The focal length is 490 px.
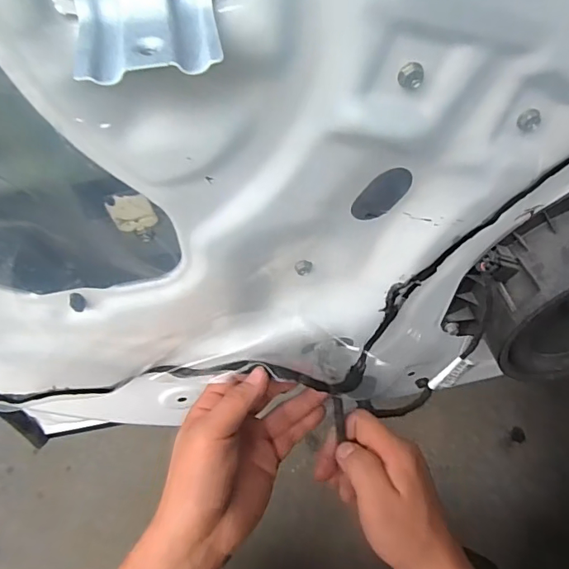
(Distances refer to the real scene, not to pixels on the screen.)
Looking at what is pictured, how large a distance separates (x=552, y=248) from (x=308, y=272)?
168 mm

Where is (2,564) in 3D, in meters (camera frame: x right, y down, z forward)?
(-0.483, 0.480, 0.886)

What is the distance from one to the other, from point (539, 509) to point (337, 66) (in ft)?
2.84

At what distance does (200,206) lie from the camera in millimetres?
284

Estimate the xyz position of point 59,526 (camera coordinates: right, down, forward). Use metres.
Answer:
(-0.407, 0.439, 0.929)

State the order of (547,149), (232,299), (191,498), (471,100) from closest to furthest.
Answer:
(471,100), (547,149), (191,498), (232,299)

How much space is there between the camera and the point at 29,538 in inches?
35.88

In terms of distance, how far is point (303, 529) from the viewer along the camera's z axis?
830 mm

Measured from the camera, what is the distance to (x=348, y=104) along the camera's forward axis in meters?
0.24

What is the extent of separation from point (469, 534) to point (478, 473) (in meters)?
0.11

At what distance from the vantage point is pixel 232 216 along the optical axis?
29.4 cm

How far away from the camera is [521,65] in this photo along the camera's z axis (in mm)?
232

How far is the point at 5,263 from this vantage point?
12.46 inches

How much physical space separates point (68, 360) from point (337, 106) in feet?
0.78

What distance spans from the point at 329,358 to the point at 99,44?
291 mm

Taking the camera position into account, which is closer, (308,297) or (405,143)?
(405,143)

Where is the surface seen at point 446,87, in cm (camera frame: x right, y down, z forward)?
(8.3, -10.1, 24.0)

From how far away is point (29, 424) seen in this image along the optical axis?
0.57 m

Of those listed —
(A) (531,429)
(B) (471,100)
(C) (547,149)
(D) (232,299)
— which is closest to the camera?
(B) (471,100)

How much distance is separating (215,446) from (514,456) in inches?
30.43

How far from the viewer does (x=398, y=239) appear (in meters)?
0.35

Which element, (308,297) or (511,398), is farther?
(511,398)

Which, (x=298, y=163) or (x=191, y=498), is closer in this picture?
(x=298, y=163)
